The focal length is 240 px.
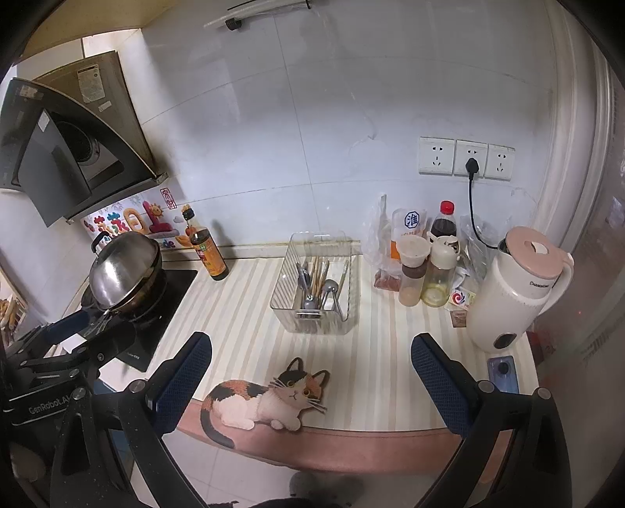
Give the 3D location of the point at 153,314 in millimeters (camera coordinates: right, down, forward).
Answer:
(-504, 156, 640)

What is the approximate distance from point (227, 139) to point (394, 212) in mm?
437

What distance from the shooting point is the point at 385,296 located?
58.0 cm

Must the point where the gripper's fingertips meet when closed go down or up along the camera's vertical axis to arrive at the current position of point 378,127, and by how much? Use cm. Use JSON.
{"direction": "up", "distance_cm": 33.4}

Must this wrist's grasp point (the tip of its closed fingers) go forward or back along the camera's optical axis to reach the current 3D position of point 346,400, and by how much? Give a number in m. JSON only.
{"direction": "forward", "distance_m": 0.287}

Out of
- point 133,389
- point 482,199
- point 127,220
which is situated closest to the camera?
point 133,389

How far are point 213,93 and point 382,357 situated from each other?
2.319 ft

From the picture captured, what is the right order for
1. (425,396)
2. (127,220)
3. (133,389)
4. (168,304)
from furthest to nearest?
1. (127,220)
2. (168,304)
3. (425,396)
4. (133,389)

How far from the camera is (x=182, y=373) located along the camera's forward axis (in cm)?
8.0

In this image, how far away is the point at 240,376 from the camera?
19.25 inches

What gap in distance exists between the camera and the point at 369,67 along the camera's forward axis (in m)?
0.35

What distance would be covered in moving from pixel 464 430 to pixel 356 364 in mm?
443

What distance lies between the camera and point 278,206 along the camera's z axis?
64.1 centimetres

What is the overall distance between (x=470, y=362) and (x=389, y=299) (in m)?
0.26

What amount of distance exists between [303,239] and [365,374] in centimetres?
41.7

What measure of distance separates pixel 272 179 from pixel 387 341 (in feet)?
1.57

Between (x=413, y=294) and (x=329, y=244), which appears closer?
(x=413, y=294)

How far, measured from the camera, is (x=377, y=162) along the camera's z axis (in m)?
0.50

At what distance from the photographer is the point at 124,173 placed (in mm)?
493

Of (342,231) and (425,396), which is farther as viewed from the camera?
(342,231)

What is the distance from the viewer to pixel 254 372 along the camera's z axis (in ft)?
1.61

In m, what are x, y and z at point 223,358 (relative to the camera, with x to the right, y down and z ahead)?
(-0.213, 0.224, 0.526)

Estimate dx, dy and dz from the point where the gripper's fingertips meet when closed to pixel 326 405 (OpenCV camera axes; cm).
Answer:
(2.9, 23.7, 28.6)

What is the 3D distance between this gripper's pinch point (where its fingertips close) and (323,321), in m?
0.37

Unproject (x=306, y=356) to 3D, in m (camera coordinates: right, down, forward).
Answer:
(-0.012, 0.199, 0.504)

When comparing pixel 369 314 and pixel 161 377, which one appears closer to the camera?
pixel 161 377

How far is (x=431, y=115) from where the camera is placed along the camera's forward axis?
15.47 inches
